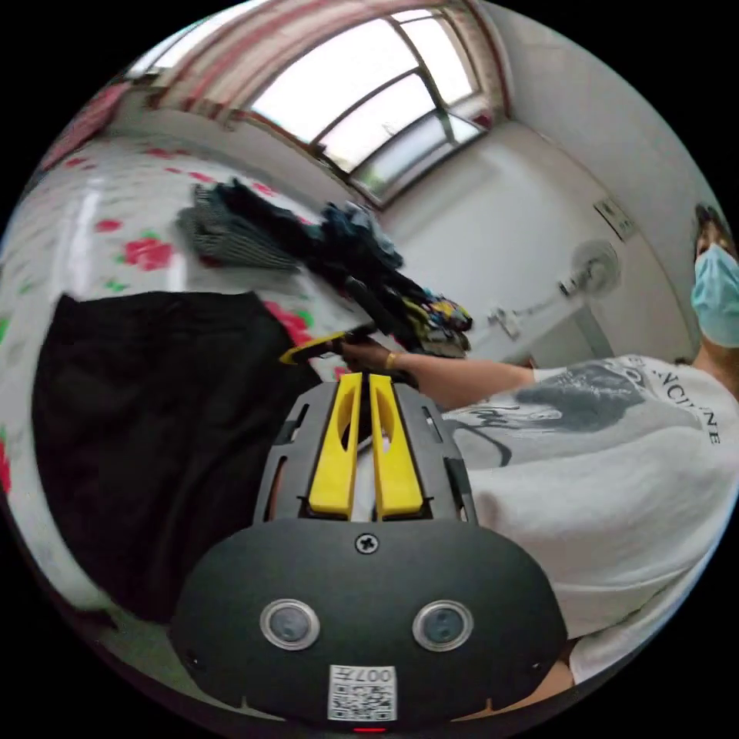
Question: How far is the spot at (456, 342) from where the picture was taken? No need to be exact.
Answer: 1.3 meters

